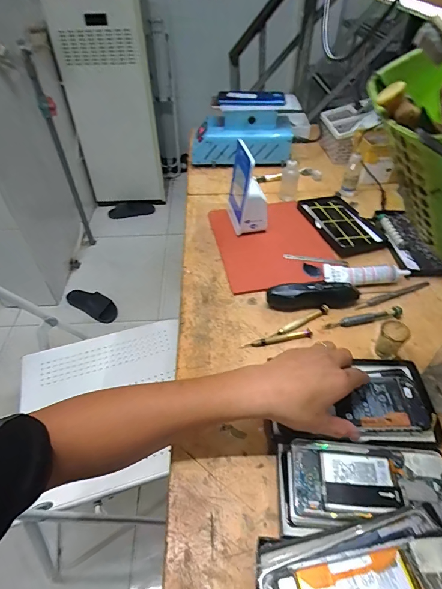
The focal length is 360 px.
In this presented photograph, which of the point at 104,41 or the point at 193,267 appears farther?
the point at 104,41

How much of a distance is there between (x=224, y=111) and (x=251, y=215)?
0.31 meters

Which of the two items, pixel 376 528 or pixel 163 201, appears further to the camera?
pixel 163 201

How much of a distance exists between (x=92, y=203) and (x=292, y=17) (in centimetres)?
124.8

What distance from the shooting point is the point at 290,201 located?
76.0 cm

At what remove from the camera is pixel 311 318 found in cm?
53.9

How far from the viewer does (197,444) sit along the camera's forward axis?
41.3cm

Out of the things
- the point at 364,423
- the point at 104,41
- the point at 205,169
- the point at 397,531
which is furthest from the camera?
the point at 104,41

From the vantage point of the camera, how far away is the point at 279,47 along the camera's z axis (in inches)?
49.03

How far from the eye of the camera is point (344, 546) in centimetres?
31.7

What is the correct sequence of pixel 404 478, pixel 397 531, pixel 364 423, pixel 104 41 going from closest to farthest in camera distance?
pixel 397 531 < pixel 404 478 < pixel 364 423 < pixel 104 41

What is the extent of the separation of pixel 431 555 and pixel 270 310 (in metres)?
0.34

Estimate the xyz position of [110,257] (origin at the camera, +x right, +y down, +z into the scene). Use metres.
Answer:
(-0.522, -0.178, 1.687)

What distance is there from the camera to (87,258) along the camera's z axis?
1.63 m

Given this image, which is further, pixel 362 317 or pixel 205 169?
pixel 205 169

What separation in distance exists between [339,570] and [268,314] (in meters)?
0.33

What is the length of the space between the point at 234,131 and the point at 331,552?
791mm

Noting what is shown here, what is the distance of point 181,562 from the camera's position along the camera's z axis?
33.8cm

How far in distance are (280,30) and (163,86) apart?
30.64 inches

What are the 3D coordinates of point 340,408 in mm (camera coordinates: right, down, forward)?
(142, 136, 423)

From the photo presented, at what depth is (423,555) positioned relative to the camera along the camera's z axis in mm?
304

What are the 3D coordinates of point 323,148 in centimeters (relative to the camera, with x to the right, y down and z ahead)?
(26.7, -37.9, 92.2)

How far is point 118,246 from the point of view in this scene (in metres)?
1.75
